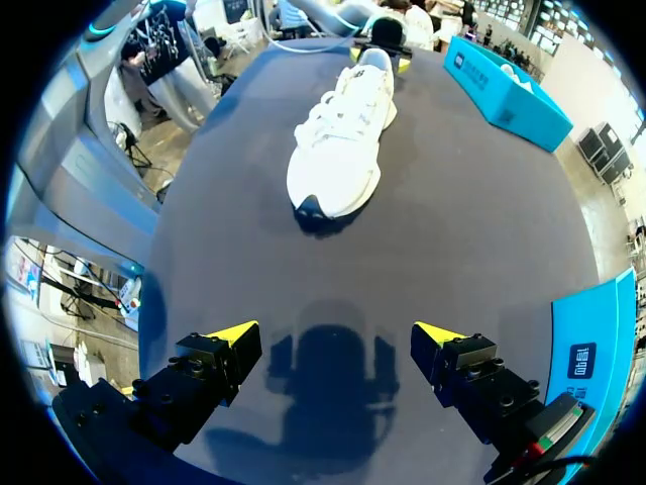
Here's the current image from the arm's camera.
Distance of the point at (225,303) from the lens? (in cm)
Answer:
About 21.2 centimeters
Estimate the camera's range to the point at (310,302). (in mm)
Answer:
About 215 millimeters
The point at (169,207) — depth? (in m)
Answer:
About 0.257 meters
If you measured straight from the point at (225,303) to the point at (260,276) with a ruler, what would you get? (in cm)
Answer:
About 5.4 centimeters
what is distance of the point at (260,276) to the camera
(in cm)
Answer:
About 22.4 centimeters
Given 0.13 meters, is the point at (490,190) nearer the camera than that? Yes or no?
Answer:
No
